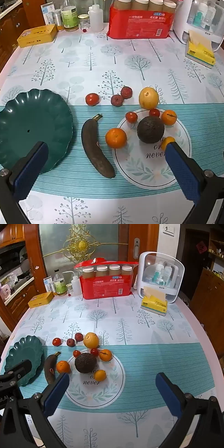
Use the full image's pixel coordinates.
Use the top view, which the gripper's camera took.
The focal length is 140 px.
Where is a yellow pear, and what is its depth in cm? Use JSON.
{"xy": [148, 98], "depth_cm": 32.3}
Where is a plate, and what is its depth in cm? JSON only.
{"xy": [31, 129], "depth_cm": 31.8}
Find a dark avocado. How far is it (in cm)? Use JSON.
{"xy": [151, 130], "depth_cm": 26.8}
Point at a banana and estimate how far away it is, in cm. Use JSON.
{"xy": [97, 147], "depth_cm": 27.6}
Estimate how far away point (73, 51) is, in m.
0.498
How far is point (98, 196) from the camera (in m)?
0.243
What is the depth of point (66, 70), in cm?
43.8
